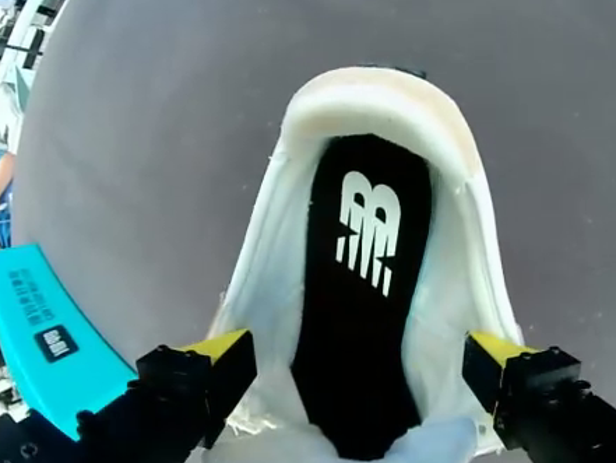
Can you tell if the point at [551, 204] is more than 4 in away from the camera?
yes

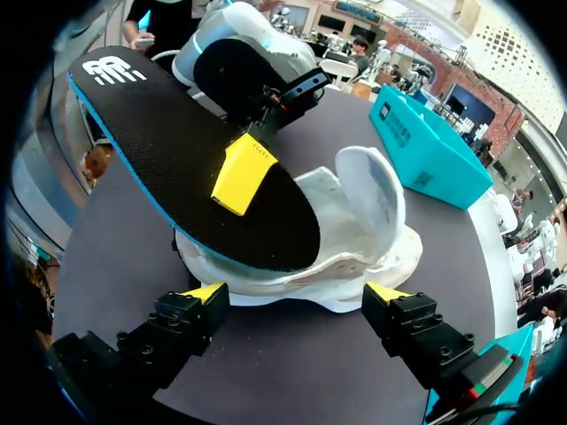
Can you tell if the point at [437, 189] is more than 30 in away from the camera?
no

